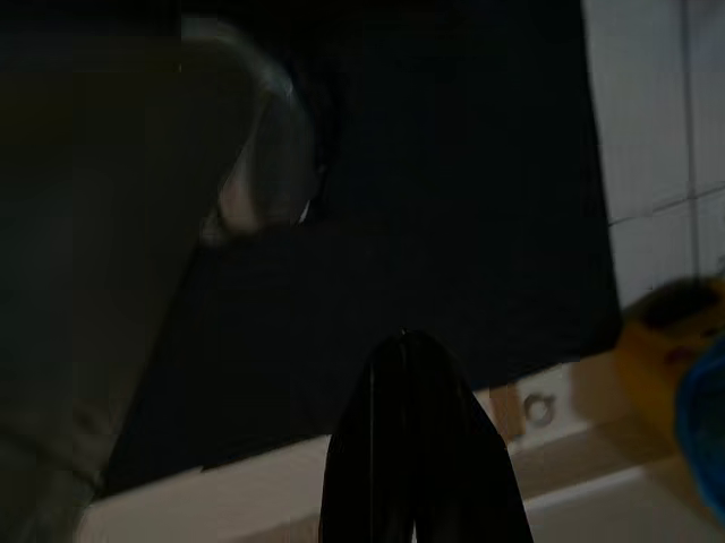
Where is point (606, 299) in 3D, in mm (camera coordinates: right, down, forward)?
(291, 39, 545)

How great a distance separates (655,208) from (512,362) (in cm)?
23.9

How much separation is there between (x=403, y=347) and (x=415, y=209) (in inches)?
16.29

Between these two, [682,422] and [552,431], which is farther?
[552,431]

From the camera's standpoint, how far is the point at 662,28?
46.1 cm

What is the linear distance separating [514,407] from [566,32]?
1.455 feet

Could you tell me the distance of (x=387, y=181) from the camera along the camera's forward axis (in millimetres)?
485

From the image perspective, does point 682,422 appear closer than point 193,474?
Yes

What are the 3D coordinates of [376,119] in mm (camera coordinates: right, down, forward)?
(14, -150, 467)

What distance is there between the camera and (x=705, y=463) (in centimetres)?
43.2

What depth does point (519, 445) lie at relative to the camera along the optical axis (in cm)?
61.9

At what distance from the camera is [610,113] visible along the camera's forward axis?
1.580 feet

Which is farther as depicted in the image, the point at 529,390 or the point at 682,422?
the point at 529,390

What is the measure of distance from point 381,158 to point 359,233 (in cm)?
8.2

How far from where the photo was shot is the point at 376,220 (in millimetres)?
496

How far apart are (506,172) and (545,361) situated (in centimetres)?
24.2

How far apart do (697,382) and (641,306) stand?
129 mm

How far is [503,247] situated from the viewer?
20.26 inches

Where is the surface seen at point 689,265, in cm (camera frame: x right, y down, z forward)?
(38.5, -0.1, 54.0)

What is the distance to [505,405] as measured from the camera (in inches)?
23.57

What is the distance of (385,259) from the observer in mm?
510
